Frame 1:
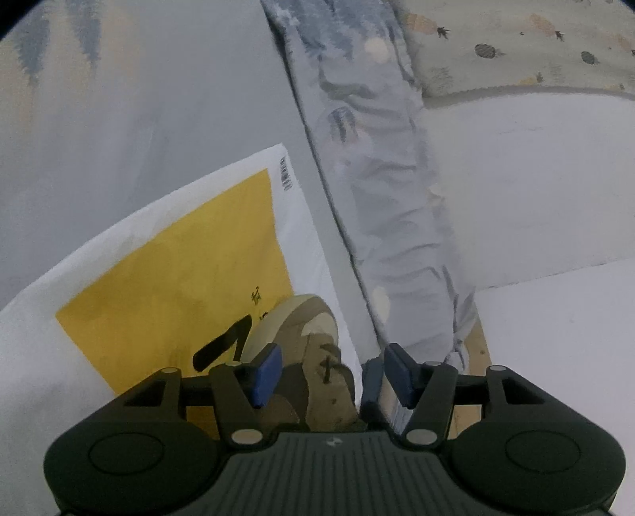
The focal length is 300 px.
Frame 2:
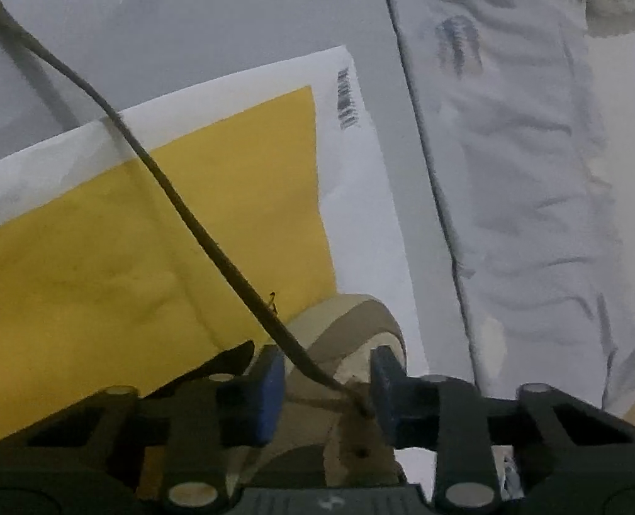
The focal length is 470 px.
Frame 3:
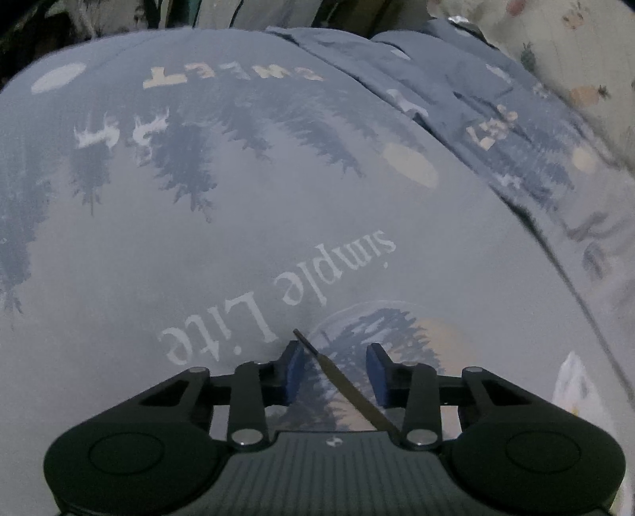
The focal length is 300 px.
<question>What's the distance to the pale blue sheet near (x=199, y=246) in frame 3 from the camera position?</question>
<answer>16.3 centimeters</answer>
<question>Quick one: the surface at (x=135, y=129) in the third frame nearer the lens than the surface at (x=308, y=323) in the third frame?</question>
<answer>No</answer>
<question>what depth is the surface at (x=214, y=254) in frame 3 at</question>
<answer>16.5 centimeters</answer>
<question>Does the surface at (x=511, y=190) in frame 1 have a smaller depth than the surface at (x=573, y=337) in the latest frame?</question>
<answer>No</answer>
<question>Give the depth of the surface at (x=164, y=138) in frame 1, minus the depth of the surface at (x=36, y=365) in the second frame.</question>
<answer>3.6 centimeters</answer>
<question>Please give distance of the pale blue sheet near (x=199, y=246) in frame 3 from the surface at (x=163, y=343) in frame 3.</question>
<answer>6.3 centimeters</answer>
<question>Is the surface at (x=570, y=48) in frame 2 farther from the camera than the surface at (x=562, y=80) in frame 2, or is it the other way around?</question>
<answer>The surface at (x=570, y=48) in frame 2</answer>
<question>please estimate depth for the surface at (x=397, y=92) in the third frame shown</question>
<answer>48.1 centimeters</answer>
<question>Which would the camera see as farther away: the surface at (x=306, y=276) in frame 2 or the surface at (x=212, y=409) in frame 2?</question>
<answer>The surface at (x=306, y=276) in frame 2</answer>
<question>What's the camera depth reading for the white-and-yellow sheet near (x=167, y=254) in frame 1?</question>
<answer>12.8 centimeters</answer>
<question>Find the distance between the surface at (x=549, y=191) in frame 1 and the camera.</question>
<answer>113.5 centimeters</answer>
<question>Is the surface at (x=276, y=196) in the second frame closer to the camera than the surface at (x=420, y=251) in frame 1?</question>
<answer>Yes</answer>
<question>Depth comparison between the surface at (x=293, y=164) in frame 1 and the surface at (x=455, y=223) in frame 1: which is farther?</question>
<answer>The surface at (x=455, y=223) in frame 1</answer>
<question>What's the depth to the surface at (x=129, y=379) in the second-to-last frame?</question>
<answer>13.6 centimeters</answer>
